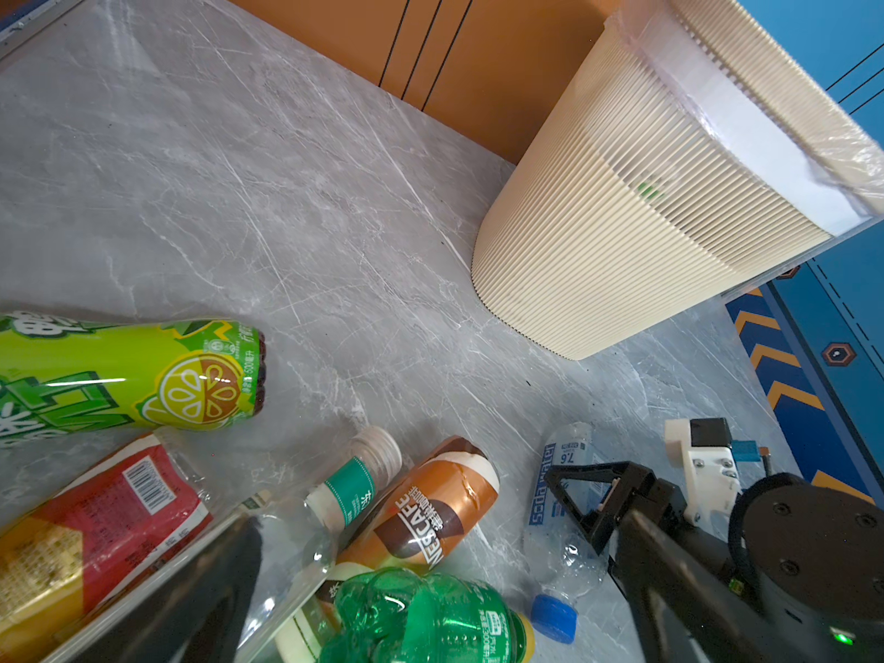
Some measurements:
Input: In standard pixel coordinates, does the yellow-green bottle seen at column 84, row 373 have a larger x-coordinate than the brown coffee bottle seen at column 428, row 517?
Output: No
Input: Once the picture is given a quarter turn to the left, is the brown coffee bottle seen at column 428, row 517 positioned higher or lower than the yellow-green bottle seen at column 84, row 373?
Output: Higher
Input: If I crop the image to keep only what lies left of the gripper, will the red-labelled bottle seen at column 95, row 517 still be in the crop?
Output: Yes
